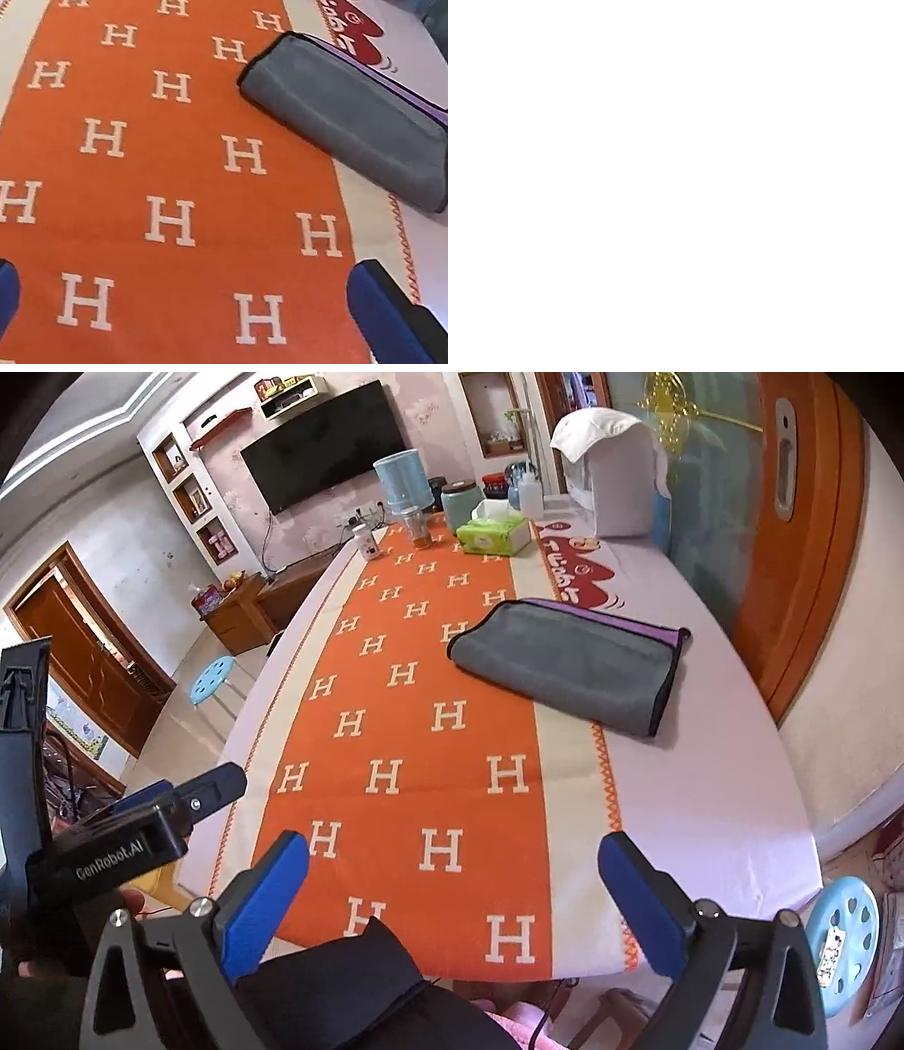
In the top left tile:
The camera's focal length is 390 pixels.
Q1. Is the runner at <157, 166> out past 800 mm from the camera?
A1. no

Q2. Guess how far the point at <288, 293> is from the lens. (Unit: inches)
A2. 13.6

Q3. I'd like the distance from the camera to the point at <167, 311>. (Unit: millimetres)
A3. 315

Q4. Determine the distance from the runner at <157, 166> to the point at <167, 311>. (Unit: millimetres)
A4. 146

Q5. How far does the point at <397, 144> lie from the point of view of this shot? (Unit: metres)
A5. 0.463

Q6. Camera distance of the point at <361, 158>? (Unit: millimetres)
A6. 433

